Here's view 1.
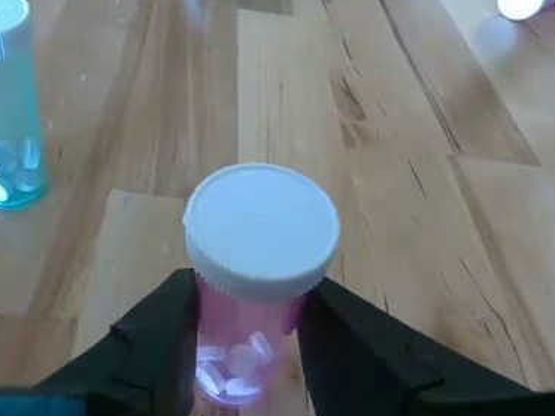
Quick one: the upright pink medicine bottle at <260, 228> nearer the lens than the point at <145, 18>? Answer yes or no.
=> Yes
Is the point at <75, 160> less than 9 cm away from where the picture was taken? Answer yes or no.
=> No
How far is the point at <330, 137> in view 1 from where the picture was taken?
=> 20.5 cm
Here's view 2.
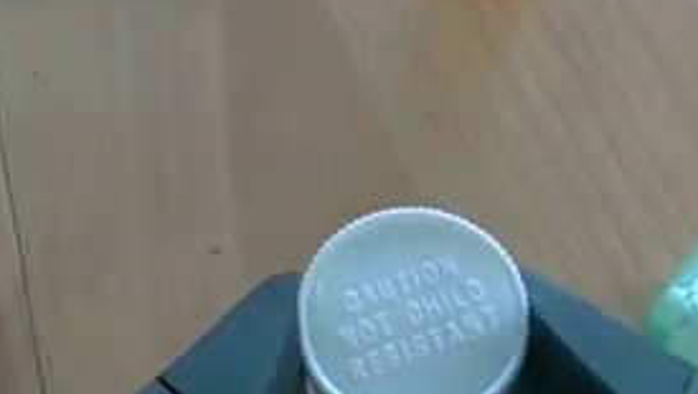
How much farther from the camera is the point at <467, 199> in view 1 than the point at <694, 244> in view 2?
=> 3.4 cm
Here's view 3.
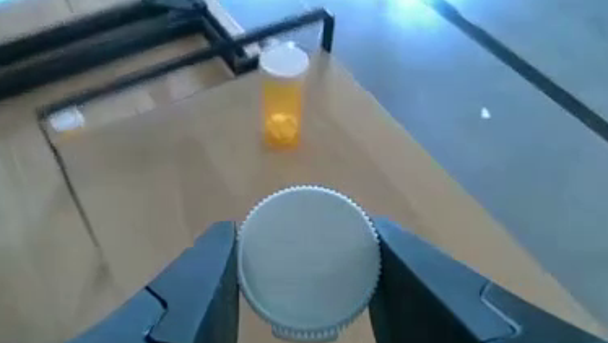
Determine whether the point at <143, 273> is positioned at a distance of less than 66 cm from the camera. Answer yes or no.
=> Yes
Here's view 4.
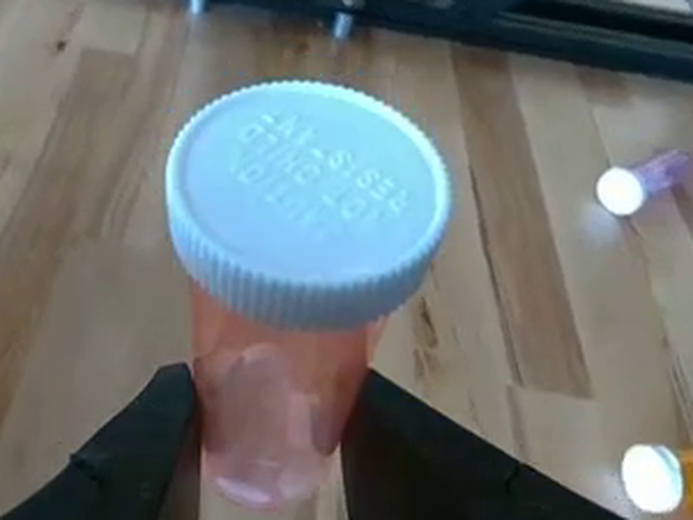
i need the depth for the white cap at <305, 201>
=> 7.0 cm
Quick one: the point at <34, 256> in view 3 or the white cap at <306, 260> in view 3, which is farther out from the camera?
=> The point at <34, 256> in view 3
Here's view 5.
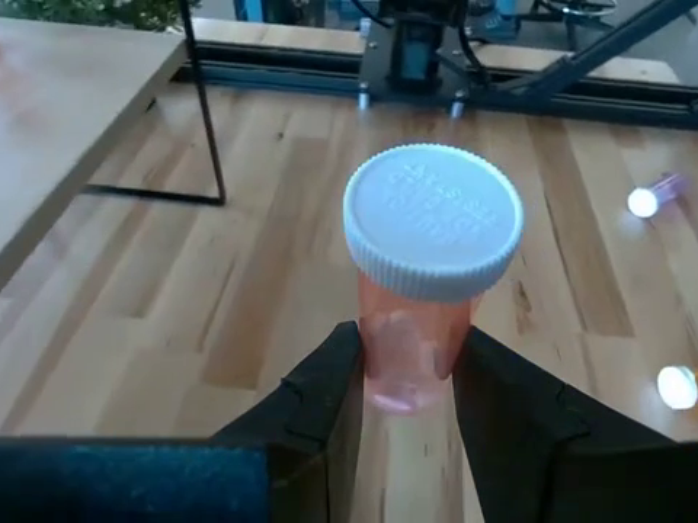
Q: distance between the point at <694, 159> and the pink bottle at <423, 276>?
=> 57.6 cm
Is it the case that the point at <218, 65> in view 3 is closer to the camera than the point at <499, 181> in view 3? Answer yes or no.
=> Yes
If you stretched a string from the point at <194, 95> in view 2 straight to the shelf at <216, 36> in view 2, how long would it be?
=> 1.7 cm
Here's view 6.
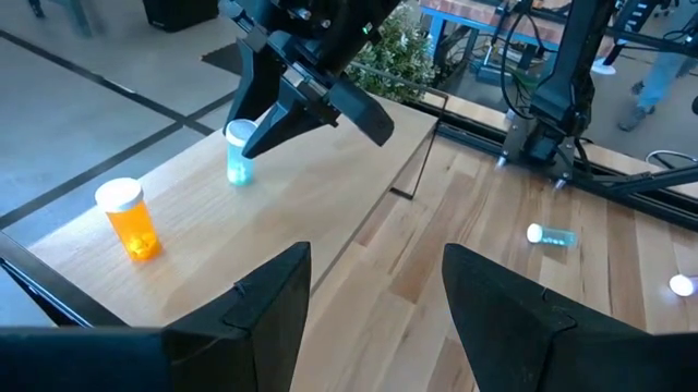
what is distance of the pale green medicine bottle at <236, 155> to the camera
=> 31.4 cm
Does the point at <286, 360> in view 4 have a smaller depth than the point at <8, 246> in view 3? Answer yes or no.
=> Yes
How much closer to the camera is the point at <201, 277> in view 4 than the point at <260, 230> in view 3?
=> 2.8 cm
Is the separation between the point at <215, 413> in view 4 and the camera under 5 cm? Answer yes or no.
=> No
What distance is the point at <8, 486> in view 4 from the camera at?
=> 27.3 cm
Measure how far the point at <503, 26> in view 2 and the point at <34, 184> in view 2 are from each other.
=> 11.1 cm
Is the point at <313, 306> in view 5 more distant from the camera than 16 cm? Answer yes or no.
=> Yes
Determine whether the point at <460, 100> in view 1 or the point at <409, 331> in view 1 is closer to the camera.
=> The point at <409, 331> in view 1
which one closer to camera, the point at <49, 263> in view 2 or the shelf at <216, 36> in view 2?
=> The point at <49, 263> in view 2
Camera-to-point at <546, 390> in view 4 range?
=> 37.9 cm
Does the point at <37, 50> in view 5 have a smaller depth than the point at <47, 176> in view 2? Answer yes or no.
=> No
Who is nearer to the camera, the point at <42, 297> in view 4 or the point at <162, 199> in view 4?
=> The point at <42, 297> in view 4
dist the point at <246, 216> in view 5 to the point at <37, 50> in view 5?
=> 18.2 cm
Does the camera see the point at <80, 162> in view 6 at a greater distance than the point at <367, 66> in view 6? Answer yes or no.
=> Yes
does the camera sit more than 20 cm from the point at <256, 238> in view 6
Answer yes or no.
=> Yes
